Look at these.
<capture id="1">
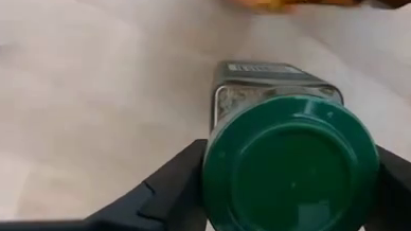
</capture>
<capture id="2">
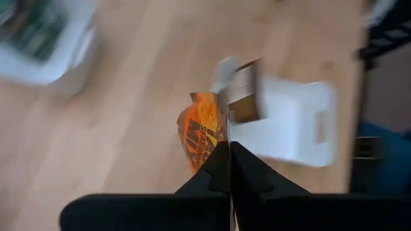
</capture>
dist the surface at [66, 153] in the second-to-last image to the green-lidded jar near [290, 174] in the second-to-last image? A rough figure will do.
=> 6 inches
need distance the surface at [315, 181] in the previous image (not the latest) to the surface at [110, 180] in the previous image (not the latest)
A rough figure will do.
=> 6 inches
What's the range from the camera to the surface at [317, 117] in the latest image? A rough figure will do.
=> 15 inches
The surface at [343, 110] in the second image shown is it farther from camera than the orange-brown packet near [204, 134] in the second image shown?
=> yes
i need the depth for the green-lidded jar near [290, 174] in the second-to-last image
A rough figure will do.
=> 3 inches
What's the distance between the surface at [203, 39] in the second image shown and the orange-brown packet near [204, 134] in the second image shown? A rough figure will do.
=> 12 inches
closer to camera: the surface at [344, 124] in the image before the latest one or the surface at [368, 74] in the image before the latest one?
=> the surface at [344, 124] in the image before the latest one
